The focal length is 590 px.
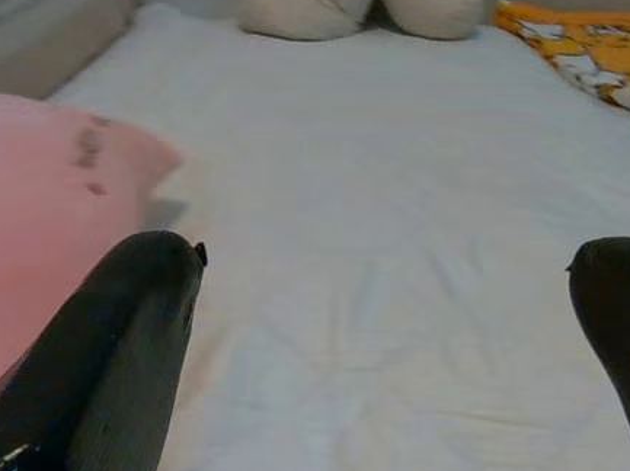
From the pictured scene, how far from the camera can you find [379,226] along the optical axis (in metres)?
0.552

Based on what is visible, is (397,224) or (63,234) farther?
(397,224)

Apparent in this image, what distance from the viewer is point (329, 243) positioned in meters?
0.525

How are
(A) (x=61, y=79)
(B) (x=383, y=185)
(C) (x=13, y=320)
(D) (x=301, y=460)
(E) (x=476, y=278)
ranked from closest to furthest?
(C) (x=13, y=320)
(D) (x=301, y=460)
(E) (x=476, y=278)
(B) (x=383, y=185)
(A) (x=61, y=79)

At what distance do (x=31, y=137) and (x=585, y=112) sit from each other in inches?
28.20

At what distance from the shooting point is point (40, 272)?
292mm

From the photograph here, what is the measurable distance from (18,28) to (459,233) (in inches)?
23.71

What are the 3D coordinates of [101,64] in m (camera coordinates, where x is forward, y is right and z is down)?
(0.906, -0.326, -0.262)

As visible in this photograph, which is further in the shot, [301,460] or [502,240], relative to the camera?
[502,240]

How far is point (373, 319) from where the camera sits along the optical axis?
0.445m

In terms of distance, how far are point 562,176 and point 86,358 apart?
0.660 metres

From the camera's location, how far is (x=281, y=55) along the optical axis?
0.973m

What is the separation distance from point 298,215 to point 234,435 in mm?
250

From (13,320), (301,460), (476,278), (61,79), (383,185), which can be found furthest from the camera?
(61,79)

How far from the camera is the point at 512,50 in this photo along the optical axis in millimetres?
1063

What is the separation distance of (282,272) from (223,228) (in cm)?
8.4

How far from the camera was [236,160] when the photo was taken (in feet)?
2.147

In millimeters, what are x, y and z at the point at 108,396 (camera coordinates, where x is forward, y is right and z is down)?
(68, -23, 18)

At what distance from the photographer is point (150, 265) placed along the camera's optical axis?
88mm

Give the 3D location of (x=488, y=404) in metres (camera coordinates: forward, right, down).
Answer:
(0.380, 0.111, 0.108)

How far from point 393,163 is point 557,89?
1.282 feet

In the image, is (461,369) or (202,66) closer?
(461,369)

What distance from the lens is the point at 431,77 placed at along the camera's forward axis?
913mm
